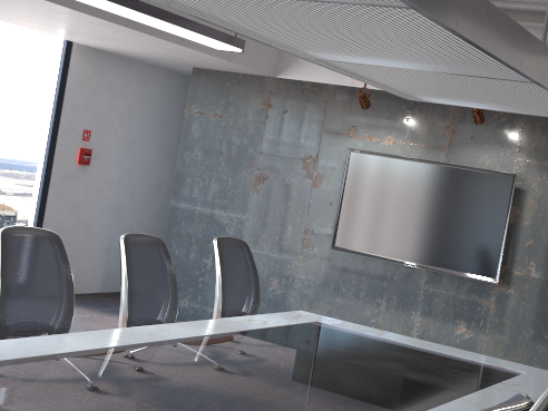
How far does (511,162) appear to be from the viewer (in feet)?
27.8

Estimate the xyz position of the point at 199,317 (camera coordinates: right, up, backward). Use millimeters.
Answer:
(-740, -1129, -9995)

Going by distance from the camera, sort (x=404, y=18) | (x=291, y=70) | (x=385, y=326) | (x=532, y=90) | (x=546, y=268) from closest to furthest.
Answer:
(x=404, y=18), (x=532, y=90), (x=546, y=268), (x=385, y=326), (x=291, y=70)

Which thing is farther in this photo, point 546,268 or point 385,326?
point 385,326

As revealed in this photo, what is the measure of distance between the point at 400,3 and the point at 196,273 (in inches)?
272

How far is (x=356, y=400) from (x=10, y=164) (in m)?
6.09

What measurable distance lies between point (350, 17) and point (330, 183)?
546cm

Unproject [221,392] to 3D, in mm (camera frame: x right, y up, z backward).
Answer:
(-210, -749, -3987)

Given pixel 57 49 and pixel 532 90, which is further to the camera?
pixel 57 49

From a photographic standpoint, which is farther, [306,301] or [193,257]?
[193,257]

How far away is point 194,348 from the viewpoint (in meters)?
4.80

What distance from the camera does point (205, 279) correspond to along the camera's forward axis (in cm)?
999

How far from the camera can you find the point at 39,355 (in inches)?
162

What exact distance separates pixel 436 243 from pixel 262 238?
1.85 meters

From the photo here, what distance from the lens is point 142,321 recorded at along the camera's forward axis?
18.3ft

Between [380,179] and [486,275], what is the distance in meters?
1.31

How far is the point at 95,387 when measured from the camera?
3.76 metres

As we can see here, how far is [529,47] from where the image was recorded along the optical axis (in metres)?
4.54

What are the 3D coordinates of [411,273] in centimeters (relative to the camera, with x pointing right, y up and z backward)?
(125, -61, -890)

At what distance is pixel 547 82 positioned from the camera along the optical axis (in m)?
4.90

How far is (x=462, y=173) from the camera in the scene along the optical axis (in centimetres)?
857

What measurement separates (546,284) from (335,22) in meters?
4.86

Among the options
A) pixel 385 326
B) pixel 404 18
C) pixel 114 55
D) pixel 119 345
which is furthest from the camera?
pixel 114 55
